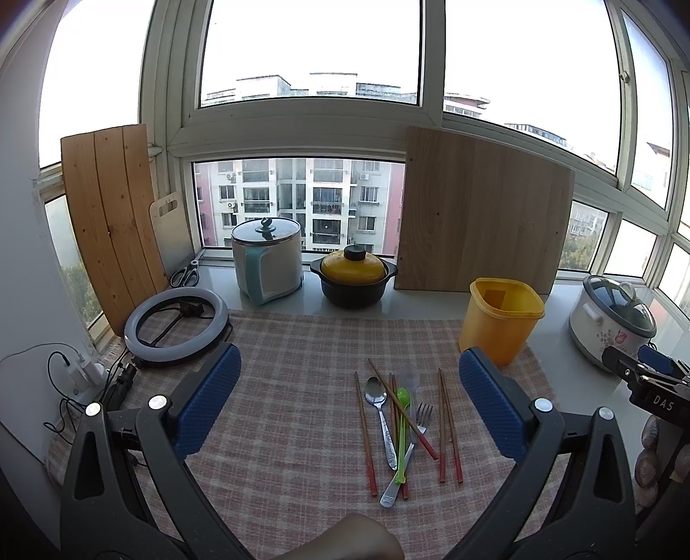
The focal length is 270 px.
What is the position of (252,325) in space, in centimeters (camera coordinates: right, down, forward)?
(-19.5, 11.2, 52.3)

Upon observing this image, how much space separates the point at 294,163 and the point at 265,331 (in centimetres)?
45.6

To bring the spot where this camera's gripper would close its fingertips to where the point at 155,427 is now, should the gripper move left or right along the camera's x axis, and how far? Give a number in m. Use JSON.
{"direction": "left", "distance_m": 0.056}

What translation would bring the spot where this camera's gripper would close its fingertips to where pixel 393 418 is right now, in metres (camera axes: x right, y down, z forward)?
(0.070, 0.186, 0.220)

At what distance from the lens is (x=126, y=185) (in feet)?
1.390

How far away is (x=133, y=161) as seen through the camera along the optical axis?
432mm

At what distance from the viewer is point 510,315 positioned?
365 millimetres

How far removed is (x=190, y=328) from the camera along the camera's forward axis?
1.597 ft

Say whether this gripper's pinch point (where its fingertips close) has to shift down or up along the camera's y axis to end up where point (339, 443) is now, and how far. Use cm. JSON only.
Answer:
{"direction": "down", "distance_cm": 20.6}

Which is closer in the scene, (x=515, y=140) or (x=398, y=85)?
(x=398, y=85)

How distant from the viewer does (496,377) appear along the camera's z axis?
8.3cm

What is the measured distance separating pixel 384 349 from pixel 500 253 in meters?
0.430

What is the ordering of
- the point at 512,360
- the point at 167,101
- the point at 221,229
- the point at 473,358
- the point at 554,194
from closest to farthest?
the point at 473,358 < the point at 512,360 < the point at 167,101 < the point at 554,194 < the point at 221,229

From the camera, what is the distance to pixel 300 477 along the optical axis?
26.5 centimetres

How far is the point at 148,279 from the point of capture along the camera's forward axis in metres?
0.538

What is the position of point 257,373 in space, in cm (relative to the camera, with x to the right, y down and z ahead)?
(-15.3, 17.5, 41.7)

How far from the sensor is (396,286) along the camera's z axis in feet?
2.247

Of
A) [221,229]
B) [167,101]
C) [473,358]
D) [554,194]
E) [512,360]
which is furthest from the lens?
[221,229]

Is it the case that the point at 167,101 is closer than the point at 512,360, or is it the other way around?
the point at 512,360

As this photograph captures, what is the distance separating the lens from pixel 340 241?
2.609ft

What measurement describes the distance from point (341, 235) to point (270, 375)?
0.481 metres

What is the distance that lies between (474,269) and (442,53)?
0.585m

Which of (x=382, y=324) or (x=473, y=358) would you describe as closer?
(x=473, y=358)

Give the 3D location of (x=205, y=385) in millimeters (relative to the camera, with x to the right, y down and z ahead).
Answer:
(-50, 40, 78)

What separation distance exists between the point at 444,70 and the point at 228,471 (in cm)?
89.1

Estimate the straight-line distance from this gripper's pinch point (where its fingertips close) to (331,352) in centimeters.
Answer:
36.6

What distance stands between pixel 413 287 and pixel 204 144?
0.680 meters
